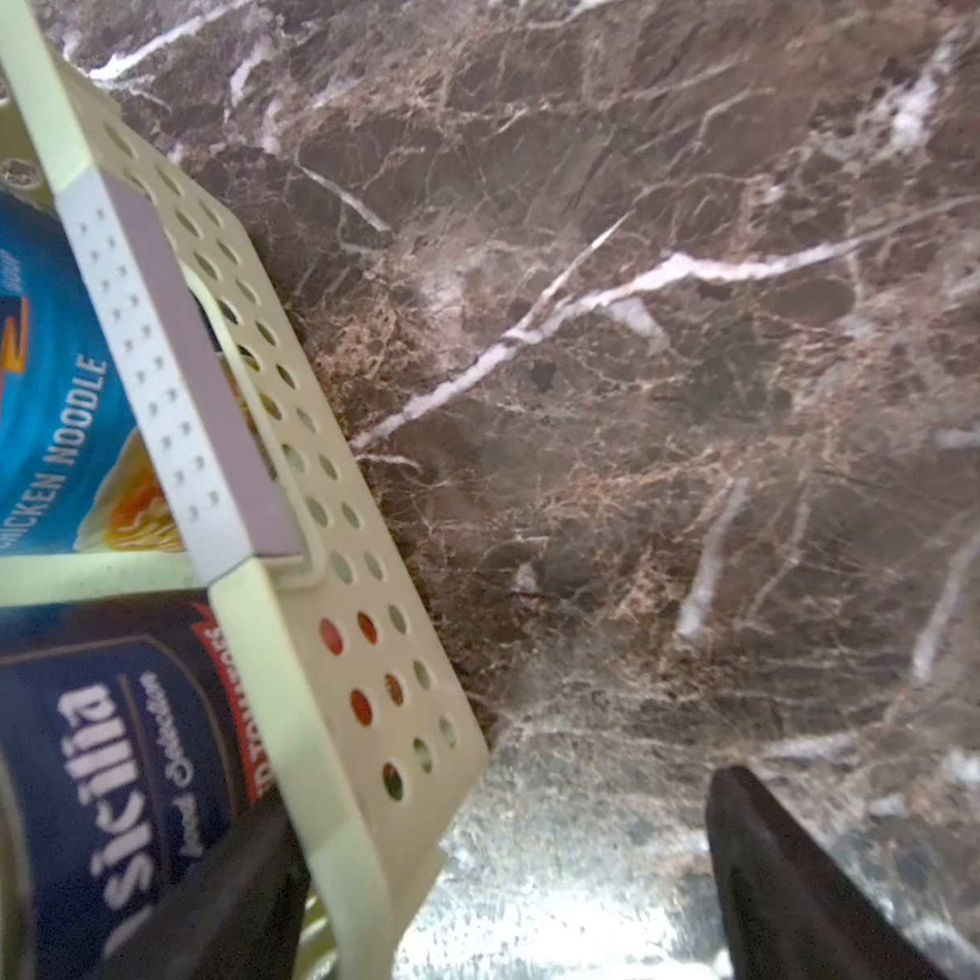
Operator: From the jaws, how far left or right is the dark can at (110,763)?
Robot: left: 5.6 centimeters
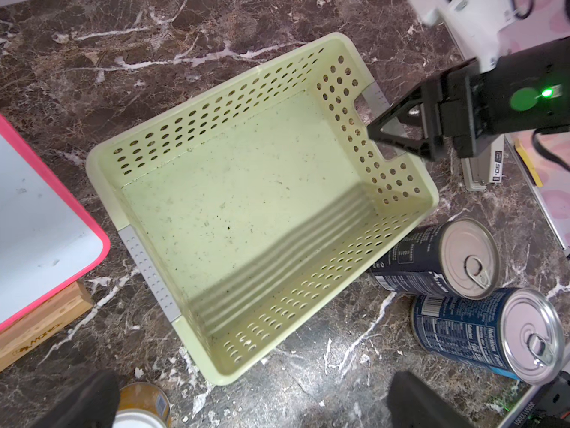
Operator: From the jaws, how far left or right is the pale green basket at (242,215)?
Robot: left: 1.2 centimeters
